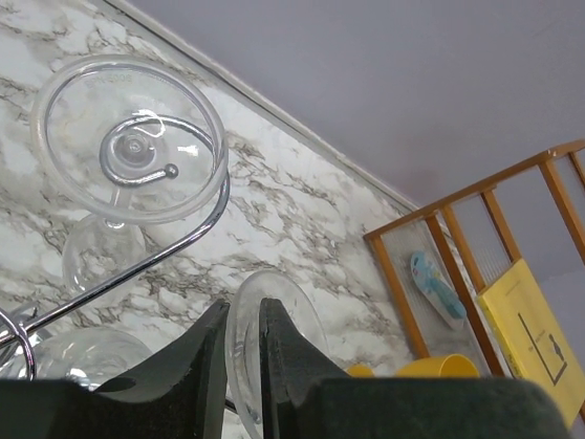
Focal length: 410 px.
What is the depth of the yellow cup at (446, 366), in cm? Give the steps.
Physical size ≈ 7.9 cm
Edge pixels: (405, 366), (474, 366)
Size in pixels = 474 - 405 = 69 px
Depth = focal length * physical size / size in pixels = 410 * 7.9 / 69 = 46.9 cm
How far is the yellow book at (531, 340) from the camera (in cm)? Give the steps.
Physical size ≈ 21.4 cm
Edge pixels: (499, 278), (573, 421)
Size in pixels = sqrt((573 - 499)^2 + (421 - 278)^2) = 161 px
Depth = focal length * physical size / size in pixels = 410 * 21.4 / 161 = 54.5 cm
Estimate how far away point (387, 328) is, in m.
0.66
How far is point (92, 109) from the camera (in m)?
0.15
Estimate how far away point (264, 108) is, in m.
0.66
